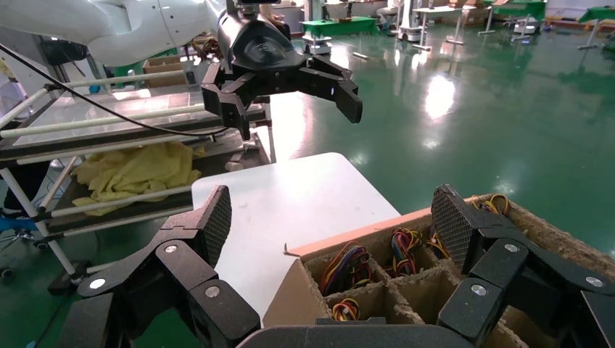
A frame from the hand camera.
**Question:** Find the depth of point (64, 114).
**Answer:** 1.50 metres.

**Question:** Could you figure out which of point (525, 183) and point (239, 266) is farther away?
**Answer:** Point (525, 183).

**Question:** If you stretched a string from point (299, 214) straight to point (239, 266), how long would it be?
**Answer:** 0.25 metres.

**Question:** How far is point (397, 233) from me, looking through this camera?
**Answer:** 0.47 metres.

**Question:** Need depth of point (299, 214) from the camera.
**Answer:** 0.97 metres.

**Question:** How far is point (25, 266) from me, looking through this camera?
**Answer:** 1.80 metres.

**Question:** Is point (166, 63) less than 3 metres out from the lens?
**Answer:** Yes.

